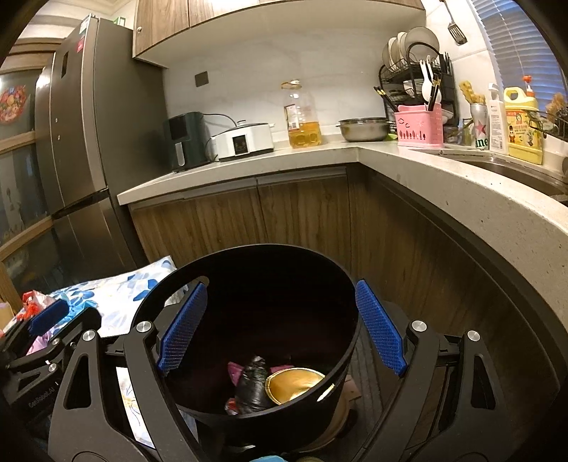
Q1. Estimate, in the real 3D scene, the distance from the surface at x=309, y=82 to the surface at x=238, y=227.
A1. 89.2 cm

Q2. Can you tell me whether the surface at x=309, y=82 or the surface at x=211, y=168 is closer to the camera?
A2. the surface at x=211, y=168

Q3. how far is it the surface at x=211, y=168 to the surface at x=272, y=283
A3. 51.9 cm

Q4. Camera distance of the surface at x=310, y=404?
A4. 10.5 cm

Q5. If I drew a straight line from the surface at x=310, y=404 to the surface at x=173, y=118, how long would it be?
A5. 120.5 cm

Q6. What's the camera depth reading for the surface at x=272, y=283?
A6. 29.1 cm

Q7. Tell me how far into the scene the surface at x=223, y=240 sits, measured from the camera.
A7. 78.9 cm

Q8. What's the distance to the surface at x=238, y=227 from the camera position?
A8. 76.4 cm

